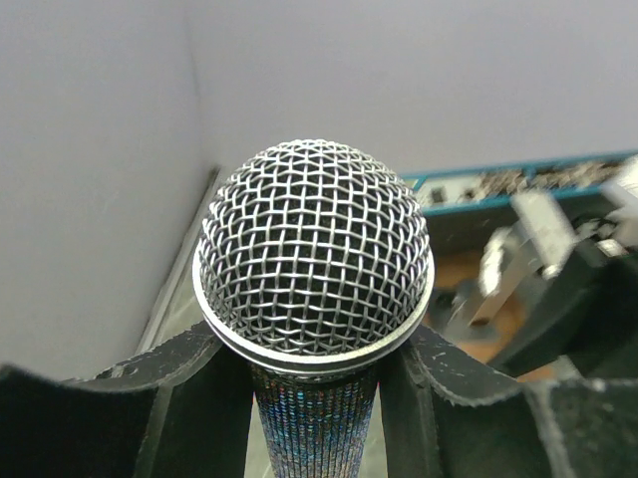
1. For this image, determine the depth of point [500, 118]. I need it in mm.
approx. 737 millimeters
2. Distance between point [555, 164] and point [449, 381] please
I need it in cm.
approx. 46.7 centimeters
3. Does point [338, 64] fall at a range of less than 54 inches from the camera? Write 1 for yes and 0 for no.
1
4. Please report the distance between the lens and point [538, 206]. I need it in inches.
approx. 16.8 inches
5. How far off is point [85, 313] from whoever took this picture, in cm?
approx. 49.4 centimeters
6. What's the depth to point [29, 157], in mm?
approx. 385 millimeters
